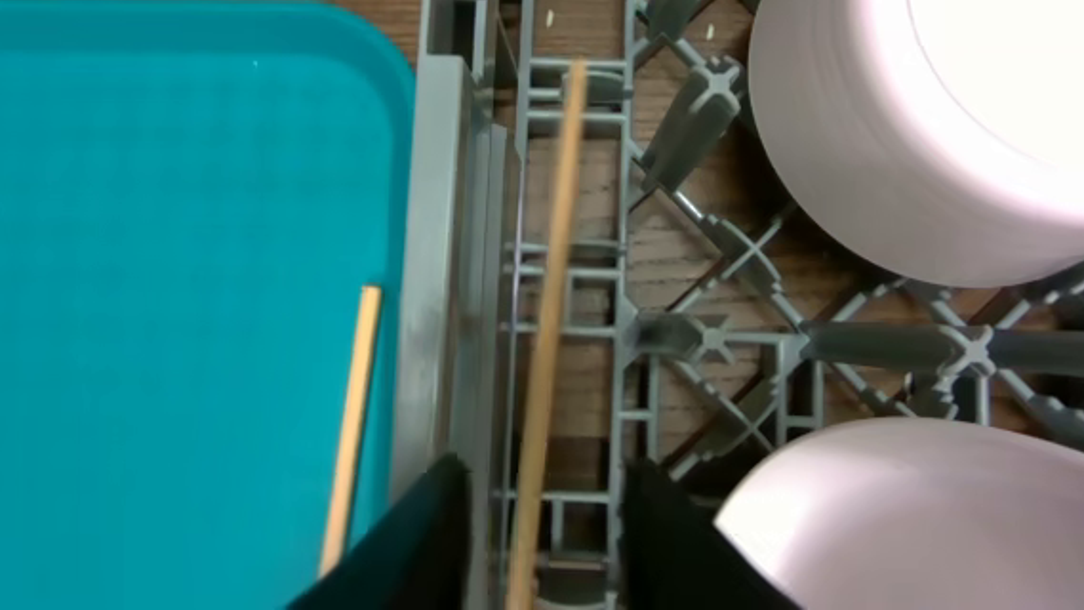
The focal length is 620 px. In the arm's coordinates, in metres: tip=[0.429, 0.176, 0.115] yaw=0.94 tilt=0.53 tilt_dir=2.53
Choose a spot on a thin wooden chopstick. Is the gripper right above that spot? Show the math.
Thin wooden chopstick: pixel (538, 406)
Spot straight below the gripper: (548, 407)
Gap right in the image ≈ -0.004 m
Gap up in the image ≈ 0.000 m
Image right, in the arm's axes = (cos(yaw), sin(yaw)) = (cos(0.94), sin(0.94)) = (0.590, 0.808)
Image up, in the arm's axes = (-sin(yaw), cos(yaw)) = (-0.808, 0.590)
Move = gap right × image right + gap up × image up = -0.004 × (0.590, 0.808) + 0.000 × (-0.808, 0.590) = (-0.002, -0.003) m
Goal = tip + move = (0.429, 0.176) + (-0.002, -0.003) = (0.427, 0.173) m
Distance to move = √((-0.002)² + (-0.003)²) = 0.004 m
Lined up (within 0.02 m)? 0.004 < 0.02, so yes
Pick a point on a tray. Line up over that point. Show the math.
Tray: pixel (174, 132)
Spot straight below the gripper: (548, 407)
Gap right in the image ≈ -0.140 m
Gap up in the image ≈ 0.096 m
Image right, in the arm's axes = (cos(yaw), sin(yaw)) = (cos(0.94), sin(0.94)) = (0.590, 0.808)
Image up, in the arm's axes = (-sin(yaw), cos(yaw)) = (-0.808, 0.590)
Move = gap right × image right + gap up × image up = -0.140 × (0.590, 0.808) + 0.096 × (-0.808, 0.590) = (-0.160, -0.056) m
Goal = tip + move = (0.429, 0.176) + (-0.160, -0.056) = (0.269, 0.120) m
Distance to move = √((-0.160)² + (-0.056)²) = 0.170 m
Lined up to begin with (within 0.02 m)? 0.170 ≥ 0.02, so no
